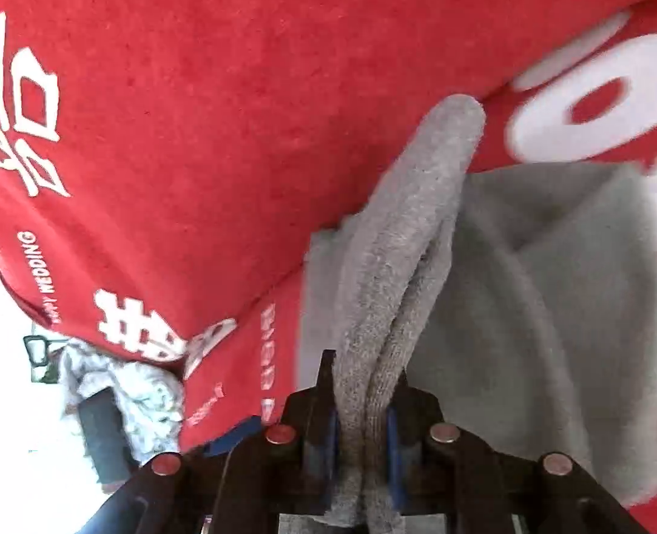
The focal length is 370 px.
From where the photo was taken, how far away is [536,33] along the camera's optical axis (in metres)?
0.15

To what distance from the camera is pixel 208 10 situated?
151 millimetres

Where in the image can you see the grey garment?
(561,290)

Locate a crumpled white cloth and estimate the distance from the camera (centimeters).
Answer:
(136, 388), 86.8 centimeters

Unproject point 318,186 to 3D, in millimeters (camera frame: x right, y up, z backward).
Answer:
(-8, 60, -276)

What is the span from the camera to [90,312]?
2.165 ft

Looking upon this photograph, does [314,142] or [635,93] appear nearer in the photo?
[635,93]

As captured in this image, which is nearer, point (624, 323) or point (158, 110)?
point (624, 323)

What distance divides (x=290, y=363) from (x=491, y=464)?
1.218ft

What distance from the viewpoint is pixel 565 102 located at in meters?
0.18

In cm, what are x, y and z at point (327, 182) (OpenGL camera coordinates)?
(-0.1, 6.2, -27.3)

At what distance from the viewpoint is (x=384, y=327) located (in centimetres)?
9.9

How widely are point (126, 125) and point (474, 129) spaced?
23.3cm

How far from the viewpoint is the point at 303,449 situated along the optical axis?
7.7 centimetres

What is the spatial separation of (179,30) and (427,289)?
182mm

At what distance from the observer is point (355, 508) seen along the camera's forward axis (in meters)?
0.09

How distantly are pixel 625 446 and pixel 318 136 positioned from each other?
0.24m

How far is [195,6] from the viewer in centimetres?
14.9

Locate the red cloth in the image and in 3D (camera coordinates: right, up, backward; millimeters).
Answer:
(185, 66), at (-84, 114, -183)

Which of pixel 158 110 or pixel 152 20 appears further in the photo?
pixel 158 110
